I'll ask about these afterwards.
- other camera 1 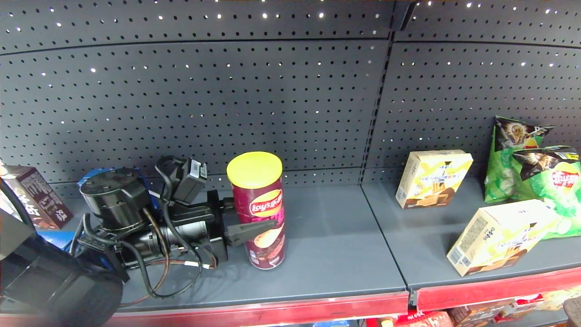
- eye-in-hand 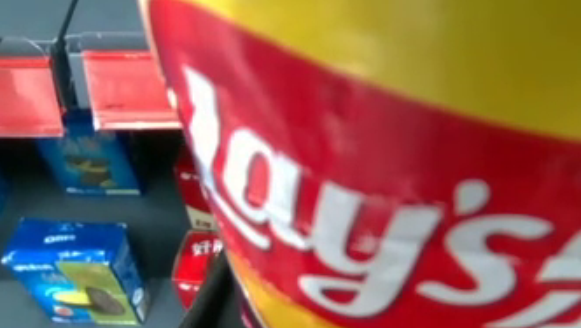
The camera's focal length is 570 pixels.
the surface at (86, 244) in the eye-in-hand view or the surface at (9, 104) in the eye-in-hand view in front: The surface at (9, 104) in the eye-in-hand view
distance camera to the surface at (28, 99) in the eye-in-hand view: 26 centimetres
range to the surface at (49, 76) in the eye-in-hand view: 26 centimetres
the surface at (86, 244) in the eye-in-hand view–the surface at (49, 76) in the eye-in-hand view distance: 19 centimetres
